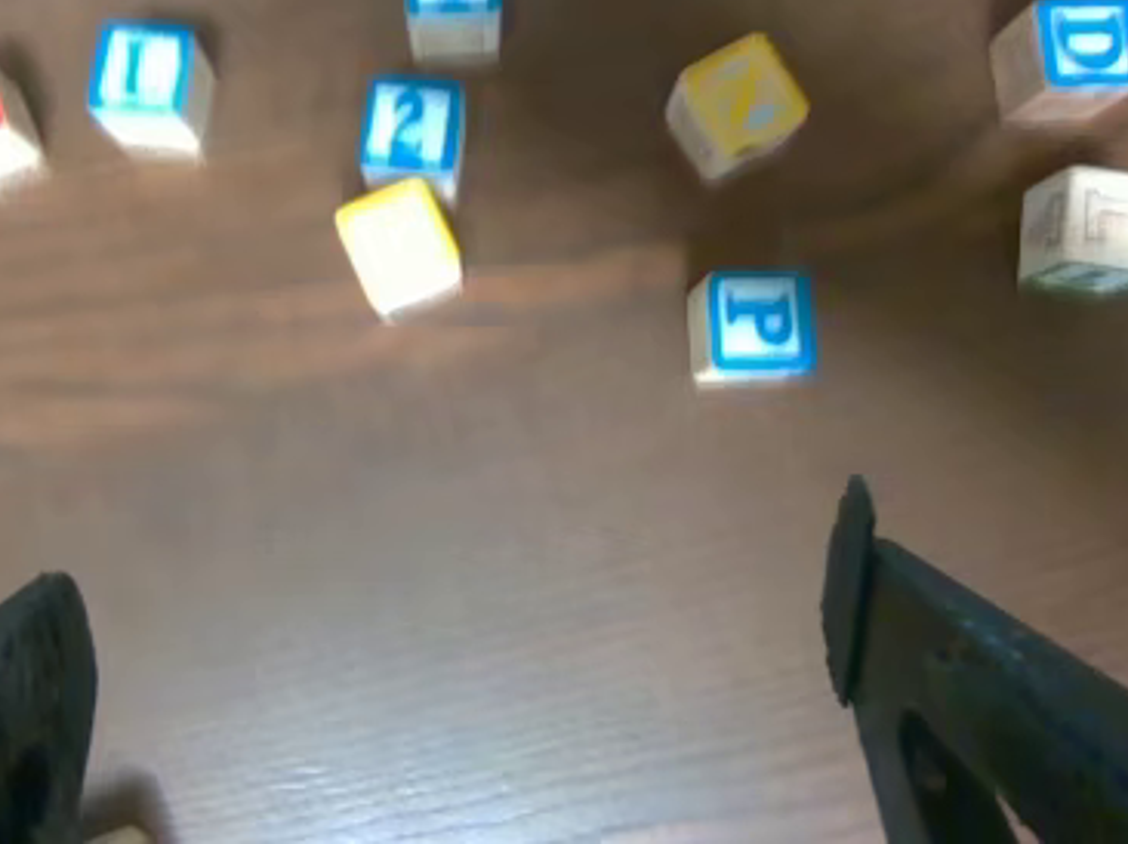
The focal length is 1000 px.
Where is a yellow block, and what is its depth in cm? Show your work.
Location: (402, 247)
Edge pixels: (376, 193), (425, 299)
Size in the image = sqrt((425 - 376)**2 + (299 - 193)**2) = 117 px
Real size ~ 3.6 cm
Depth = focal length * real size / size in the image = 1000 * 3.6 / 117 = 30.8 cm
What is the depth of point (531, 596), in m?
0.31
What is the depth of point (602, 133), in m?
0.34
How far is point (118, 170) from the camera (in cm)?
34.1
